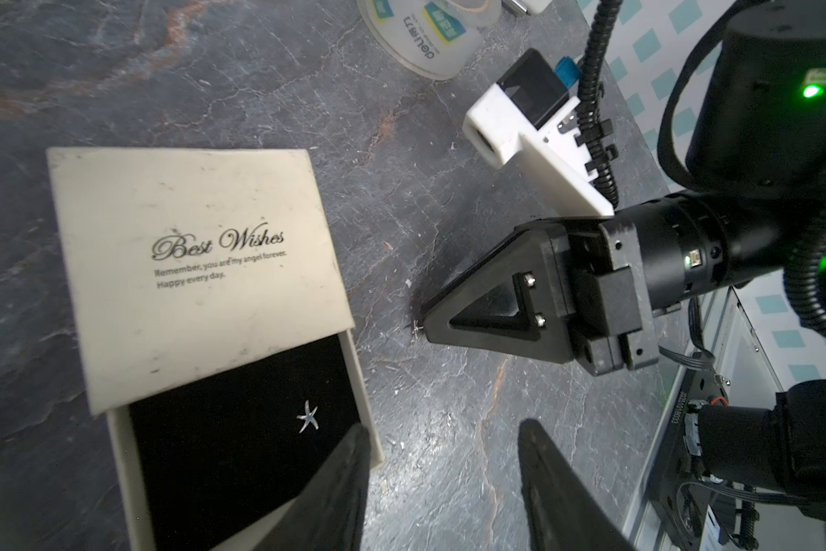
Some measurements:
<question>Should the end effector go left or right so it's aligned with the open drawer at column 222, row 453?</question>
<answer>Left</answer>
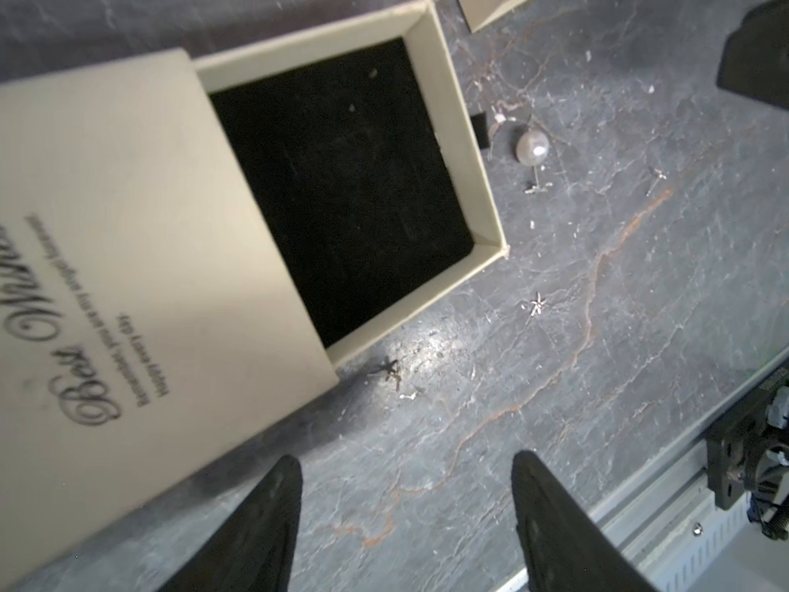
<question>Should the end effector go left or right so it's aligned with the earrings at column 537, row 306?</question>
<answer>Right</answer>
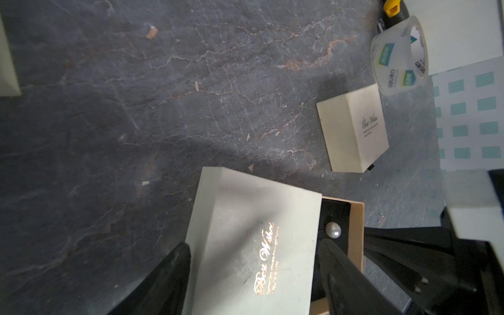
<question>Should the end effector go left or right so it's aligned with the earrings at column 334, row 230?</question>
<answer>Right</answer>
